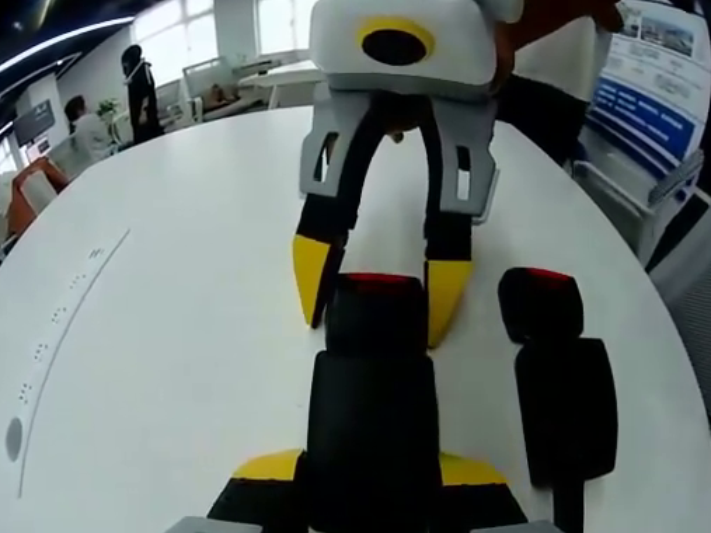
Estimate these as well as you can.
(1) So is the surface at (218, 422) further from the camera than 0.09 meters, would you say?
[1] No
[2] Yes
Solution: [2] Yes
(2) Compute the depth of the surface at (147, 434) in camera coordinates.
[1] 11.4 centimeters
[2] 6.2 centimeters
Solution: [1] 11.4 centimeters
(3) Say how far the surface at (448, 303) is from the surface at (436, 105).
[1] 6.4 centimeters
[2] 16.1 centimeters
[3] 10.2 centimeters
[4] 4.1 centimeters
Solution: [3] 10.2 centimeters
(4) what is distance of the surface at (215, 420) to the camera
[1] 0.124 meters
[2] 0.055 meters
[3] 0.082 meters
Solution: [1] 0.124 meters
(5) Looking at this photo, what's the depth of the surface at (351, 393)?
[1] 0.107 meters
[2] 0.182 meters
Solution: [1] 0.107 meters
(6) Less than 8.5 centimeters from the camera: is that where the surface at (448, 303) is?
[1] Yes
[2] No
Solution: [2] No
